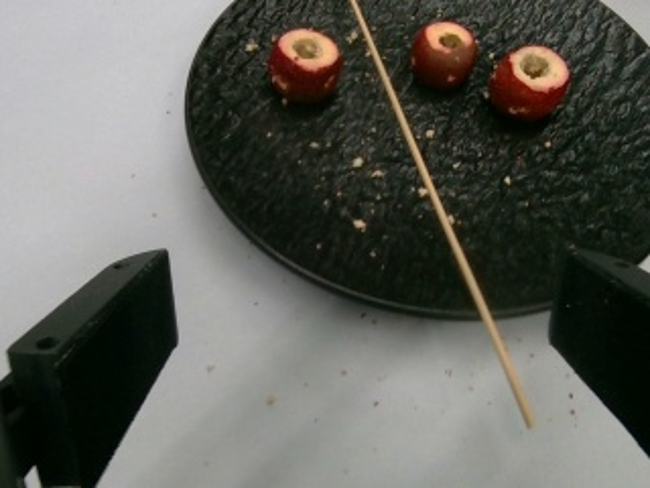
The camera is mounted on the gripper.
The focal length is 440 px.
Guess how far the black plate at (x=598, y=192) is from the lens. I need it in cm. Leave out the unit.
17.4

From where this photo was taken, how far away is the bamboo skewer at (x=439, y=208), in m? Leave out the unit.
0.173

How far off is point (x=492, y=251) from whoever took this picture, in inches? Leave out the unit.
6.4

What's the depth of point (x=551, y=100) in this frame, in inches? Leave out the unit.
7.3

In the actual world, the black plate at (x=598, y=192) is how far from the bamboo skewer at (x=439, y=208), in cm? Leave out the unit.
6.3

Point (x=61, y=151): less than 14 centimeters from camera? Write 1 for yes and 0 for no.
0

